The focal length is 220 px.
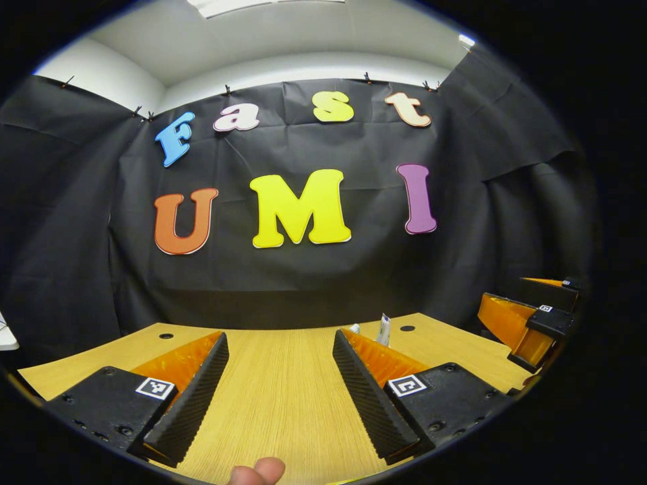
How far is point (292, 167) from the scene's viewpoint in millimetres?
531

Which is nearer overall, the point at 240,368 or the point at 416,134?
the point at 240,368

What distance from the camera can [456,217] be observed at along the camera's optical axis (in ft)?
1.67

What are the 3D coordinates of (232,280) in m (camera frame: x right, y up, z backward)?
(-0.224, -0.109, -0.497)

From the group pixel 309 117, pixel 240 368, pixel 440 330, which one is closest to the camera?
pixel 240 368

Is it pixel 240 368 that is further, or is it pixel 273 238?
pixel 273 238

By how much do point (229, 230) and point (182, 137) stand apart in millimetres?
427

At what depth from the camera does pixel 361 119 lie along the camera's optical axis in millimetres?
534

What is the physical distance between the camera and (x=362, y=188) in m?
0.51

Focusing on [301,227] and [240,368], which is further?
[301,227]

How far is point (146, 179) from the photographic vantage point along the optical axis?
0.49 m

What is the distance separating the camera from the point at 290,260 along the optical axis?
0.52m

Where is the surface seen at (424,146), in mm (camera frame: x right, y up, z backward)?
(308, 309, -519)

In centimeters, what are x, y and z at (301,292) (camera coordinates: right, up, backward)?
(-5.1, -13.7, -51.0)

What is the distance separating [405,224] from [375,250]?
108mm

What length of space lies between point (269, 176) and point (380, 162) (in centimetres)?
29.4

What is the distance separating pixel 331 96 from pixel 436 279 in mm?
701

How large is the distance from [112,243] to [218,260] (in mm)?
387

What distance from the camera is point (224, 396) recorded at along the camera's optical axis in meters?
0.19

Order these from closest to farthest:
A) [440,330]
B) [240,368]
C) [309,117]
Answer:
[240,368], [440,330], [309,117]

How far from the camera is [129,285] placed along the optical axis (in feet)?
1.44

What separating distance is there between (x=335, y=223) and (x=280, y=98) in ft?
1.67

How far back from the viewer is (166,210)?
496 millimetres
